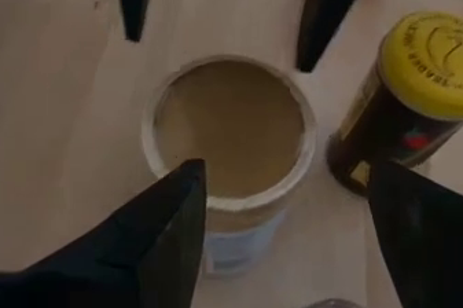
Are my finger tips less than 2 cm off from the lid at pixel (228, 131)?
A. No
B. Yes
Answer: A
